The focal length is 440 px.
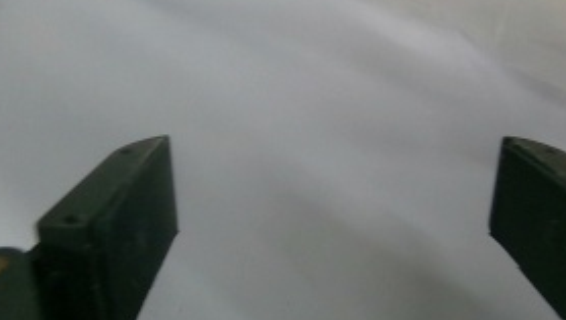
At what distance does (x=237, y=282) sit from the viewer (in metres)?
0.13

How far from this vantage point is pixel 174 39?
19.4 centimetres

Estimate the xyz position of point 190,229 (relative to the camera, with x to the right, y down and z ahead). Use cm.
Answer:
(-2.9, 2.2, 14.5)

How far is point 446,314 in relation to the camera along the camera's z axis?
0.382 feet

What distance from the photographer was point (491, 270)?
0.12m

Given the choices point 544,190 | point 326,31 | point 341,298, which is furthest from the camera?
point 326,31

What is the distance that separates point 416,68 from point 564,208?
0.10 metres

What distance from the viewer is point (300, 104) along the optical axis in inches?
6.39

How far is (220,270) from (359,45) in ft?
0.33

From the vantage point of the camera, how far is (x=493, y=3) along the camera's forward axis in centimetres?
17.0

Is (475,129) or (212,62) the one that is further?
(212,62)

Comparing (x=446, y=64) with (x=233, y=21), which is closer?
(x=446, y=64)

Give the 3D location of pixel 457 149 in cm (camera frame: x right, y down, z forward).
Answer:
(5.7, -0.3, 14.1)

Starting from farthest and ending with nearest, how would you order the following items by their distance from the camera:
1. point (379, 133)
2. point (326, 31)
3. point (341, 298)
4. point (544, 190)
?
point (326, 31), point (379, 133), point (341, 298), point (544, 190)

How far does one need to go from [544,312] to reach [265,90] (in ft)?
0.38

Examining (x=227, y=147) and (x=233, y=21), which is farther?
(x=233, y=21)

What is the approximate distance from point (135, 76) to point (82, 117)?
0.03 m

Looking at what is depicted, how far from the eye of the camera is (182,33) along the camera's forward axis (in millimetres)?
195

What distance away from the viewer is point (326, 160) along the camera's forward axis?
0.15 metres

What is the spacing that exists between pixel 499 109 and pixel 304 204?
0.07 m

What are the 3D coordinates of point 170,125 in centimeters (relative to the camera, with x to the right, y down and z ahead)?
(-4.2, -1.3, 16.9)

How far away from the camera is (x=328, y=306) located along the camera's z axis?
123 millimetres

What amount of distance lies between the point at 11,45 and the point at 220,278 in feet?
0.53
